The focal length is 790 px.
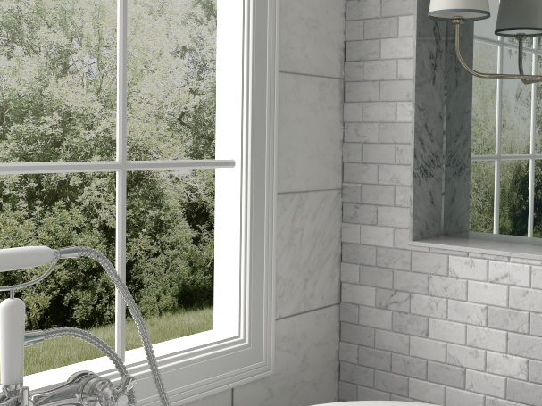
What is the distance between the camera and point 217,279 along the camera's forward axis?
2.37 meters

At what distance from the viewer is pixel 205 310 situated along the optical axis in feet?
30.4

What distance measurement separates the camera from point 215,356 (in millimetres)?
2248

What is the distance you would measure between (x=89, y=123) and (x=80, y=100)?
0.25 metres

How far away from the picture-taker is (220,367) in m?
2.27

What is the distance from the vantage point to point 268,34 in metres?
2.32

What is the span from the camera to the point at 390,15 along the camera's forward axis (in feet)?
8.09

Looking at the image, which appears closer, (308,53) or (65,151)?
(308,53)

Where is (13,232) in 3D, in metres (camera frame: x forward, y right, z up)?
(7.44, -2.33, -0.26)

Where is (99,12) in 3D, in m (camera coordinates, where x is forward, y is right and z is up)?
(7.92, -1.69, 1.90)

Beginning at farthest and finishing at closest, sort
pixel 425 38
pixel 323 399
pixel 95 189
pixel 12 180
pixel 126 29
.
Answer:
pixel 95 189
pixel 12 180
pixel 323 399
pixel 425 38
pixel 126 29

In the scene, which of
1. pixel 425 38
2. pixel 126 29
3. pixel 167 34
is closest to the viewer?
pixel 126 29

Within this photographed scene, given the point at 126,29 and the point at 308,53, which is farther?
the point at 308,53

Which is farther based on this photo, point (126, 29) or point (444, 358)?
point (444, 358)

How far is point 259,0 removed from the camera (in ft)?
7.48

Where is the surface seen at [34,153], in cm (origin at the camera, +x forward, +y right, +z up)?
(752, -218, 47)

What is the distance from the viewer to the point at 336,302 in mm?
2650

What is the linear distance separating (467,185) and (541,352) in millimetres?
591

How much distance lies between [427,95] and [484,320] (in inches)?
28.4

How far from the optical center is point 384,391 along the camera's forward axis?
2.57 m

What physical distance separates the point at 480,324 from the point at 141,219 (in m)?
6.49

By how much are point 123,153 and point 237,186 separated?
40 cm

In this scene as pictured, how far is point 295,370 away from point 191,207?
657 centimetres
